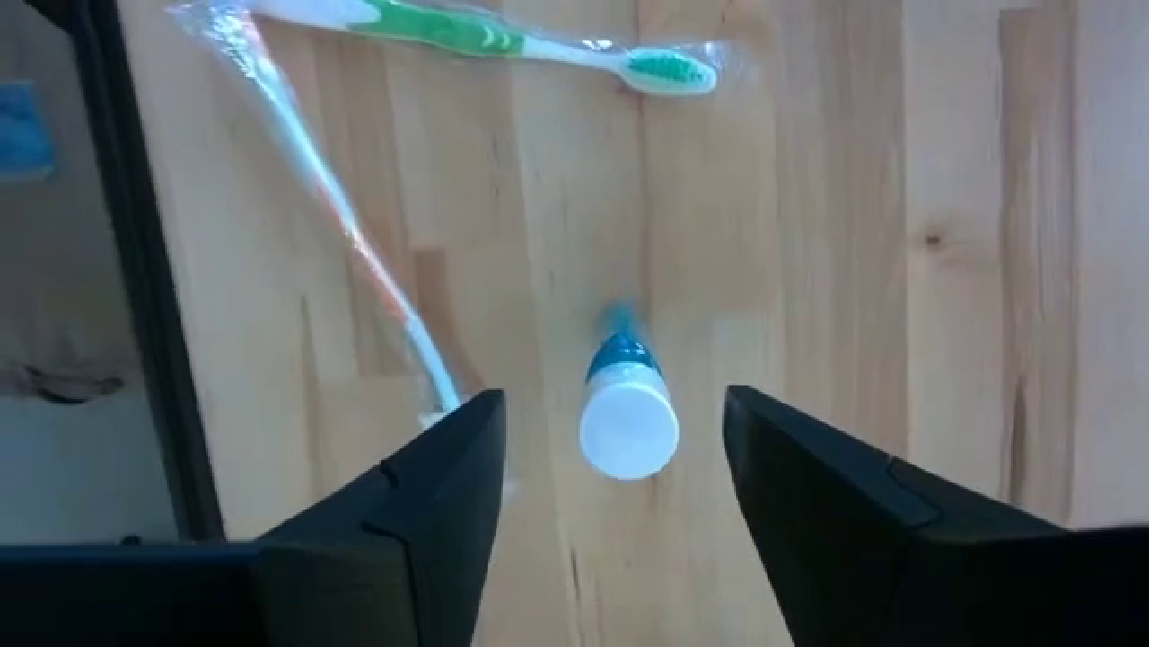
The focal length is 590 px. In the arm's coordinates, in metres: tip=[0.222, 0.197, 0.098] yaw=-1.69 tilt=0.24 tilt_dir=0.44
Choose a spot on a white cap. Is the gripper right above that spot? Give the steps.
White cap: at (629, 425)
Going straight down, the gripper lands at: (631, 385)
Error right in the image ≈ 0.000 m
Error up in the image ≈ -0.009 m
Image right, in the arm's axes = (cos(yaw), sin(yaw)) = (cos(-1.69), sin(-1.69)) = (-0.119, -0.993)
Image up, in the arm's axes = (-sin(yaw), cos(yaw)) = (0.993, -0.119)
Move = error right * image right + error up * image up = 0.000 * (-0.119, -0.993) + (-0.009) * (0.993, -0.119) = (-0.009, 0.001) m
Goal = tip + move = (0.222, 0.197) + (-0.009, 0.001) = (0.213, 0.198) m
Length of the move = sqrt((-0.009)^2 + 0.001^2) = 0.009 m
Lined up (within 0.02 m)? 0.009 < 0.02, so yes
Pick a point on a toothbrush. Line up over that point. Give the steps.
Toothbrush: at (665, 72)
Going straight down, the gripper lands at: (631, 385)
Error right in the image ≈ 0.008 m
Error up in the image ≈ 0.089 m
Image right, in the arm's axes = (cos(yaw), sin(yaw)) = (cos(-1.69), sin(-1.69)) = (-0.119, -0.993)
Image up, in the arm's axes = (-sin(yaw), cos(yaw)) = (0.993, -0.119)
Move = error right * image right + error up * image up = 0.008 * (-0.119, -0.993) + 0.089 * (0.993, -0.119) = (0.087, -0.019) m
Goal = tip + move = (0.222, 0.197) + (0.087, -0.019) = (0.309, 0.178) m
Length of the move = sqrt(0.087^2 + (-0.019)^2) = 0.089 m
Lined up before moving (within 0.02 m)? 0.089 >= 0.02, so no
